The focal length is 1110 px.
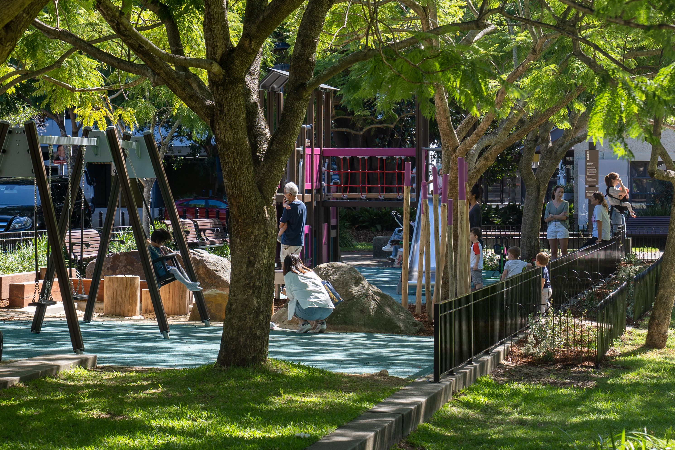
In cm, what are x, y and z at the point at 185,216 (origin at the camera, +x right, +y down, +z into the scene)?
(-469, -27, 3412)

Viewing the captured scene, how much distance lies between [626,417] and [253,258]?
12.6ft

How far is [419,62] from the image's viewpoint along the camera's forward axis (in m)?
10.1

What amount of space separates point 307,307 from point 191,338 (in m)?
1.71

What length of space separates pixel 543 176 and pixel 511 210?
15409 mm

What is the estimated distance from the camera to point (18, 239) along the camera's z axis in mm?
23369

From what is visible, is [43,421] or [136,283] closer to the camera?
[43,421]

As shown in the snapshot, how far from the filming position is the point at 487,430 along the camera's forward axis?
981 centimetres

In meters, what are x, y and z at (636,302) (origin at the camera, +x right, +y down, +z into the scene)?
(4.88, 1.26, 18.69)

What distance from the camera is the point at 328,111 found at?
29.4 meters

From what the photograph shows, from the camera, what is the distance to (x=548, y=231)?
23411mm

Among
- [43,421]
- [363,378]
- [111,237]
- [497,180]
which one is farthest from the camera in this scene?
[497,180]

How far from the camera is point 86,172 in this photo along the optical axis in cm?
4397

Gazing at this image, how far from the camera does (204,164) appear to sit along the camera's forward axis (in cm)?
4869

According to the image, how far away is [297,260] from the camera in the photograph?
50.5ft

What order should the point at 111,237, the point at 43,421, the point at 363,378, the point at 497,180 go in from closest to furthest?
the point at 43,421 → the point at 363,378 → the point at 111,237 → the point at 497,180

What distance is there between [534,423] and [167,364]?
443 cm

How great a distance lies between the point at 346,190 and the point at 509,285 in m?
15.2

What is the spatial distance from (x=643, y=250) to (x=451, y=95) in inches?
805

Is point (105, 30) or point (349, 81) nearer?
point (349, 81)

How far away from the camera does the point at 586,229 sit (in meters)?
36.0

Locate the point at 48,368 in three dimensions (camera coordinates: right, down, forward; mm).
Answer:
(-2844, 1415, 10856)

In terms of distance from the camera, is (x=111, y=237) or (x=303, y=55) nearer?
(x=303, y=55)
